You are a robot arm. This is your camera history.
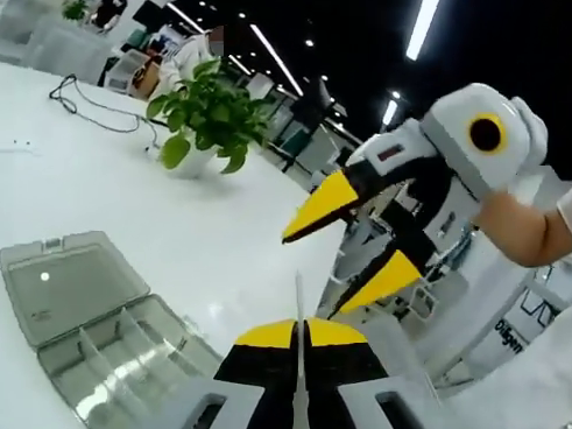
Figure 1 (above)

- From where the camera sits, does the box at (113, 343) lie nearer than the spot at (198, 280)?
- Yep
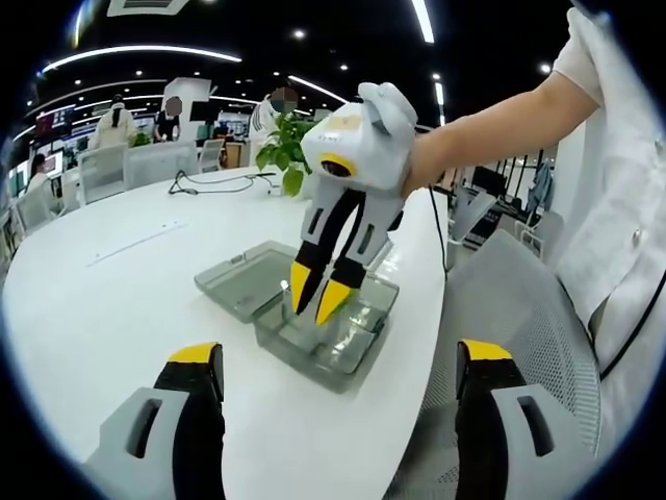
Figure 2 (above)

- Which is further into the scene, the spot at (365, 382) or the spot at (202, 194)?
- It's the spot at (202, 194).
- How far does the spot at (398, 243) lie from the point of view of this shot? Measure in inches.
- 21.2 inches or so.
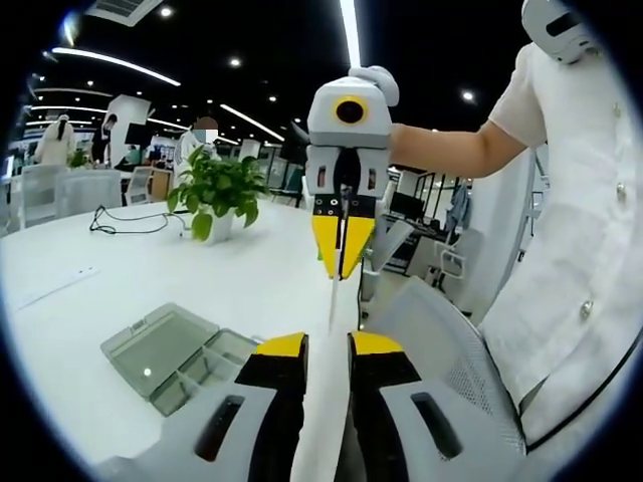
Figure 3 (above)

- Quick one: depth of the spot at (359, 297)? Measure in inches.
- Close to 20.9 inches.
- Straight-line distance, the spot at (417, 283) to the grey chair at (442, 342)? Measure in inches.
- I'd say 5.1 inches.
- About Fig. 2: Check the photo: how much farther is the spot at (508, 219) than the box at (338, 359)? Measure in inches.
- Just about 72.2 inches.
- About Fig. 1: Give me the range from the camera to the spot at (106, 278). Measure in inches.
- Roughly 8.5 inches.
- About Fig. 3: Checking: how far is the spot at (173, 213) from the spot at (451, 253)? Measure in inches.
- My estimate is 96.4 inches.
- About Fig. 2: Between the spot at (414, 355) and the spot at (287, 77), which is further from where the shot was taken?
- The spot at (287, 77) is the more distant one.
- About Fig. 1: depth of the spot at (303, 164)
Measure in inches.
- About 231.9 inches.
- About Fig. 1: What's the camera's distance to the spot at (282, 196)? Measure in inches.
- About 46.7 inches from the camera.
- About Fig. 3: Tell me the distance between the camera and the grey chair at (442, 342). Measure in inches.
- Roughly 8.4 inches.
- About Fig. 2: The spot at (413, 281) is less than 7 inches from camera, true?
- Nope
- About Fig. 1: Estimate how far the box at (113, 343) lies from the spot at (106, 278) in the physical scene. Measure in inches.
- Just about 2.9 inches.
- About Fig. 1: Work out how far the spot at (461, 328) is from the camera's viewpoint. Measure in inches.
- That's 54.9 inches.
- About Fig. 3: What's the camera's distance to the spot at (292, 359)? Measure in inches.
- About 3.1 inches.
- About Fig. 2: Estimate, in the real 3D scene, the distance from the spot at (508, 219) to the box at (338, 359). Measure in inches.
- Around 110.2 inches.
